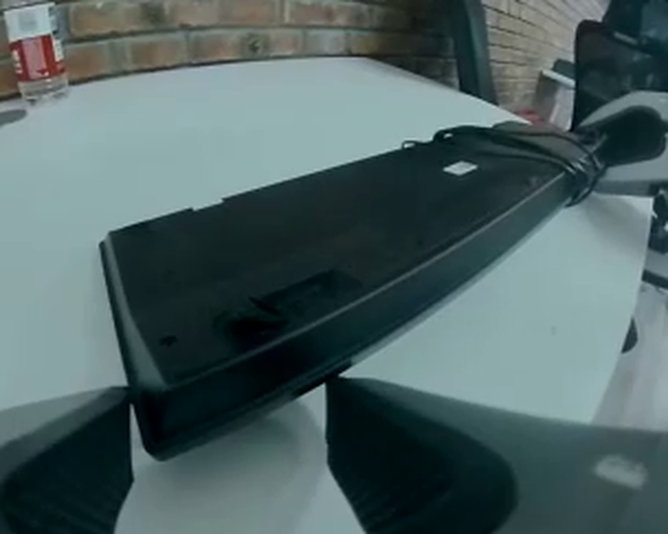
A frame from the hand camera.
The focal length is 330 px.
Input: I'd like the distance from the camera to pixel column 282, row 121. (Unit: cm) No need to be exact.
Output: Roughly 31 cm from the viewpoint.
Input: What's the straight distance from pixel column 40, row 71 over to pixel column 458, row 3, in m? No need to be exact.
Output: Roughly 0.62 m.
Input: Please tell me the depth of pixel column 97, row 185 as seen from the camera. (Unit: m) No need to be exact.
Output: Roughly 0.19 m from the viewpoint.
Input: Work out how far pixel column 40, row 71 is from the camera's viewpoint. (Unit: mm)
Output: I'd estimate 238 mm.
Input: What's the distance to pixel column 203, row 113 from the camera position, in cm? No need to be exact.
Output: Pixel column 203, row 113 sits about 30 cm away.
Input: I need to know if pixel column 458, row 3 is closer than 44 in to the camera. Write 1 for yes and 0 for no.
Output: 1
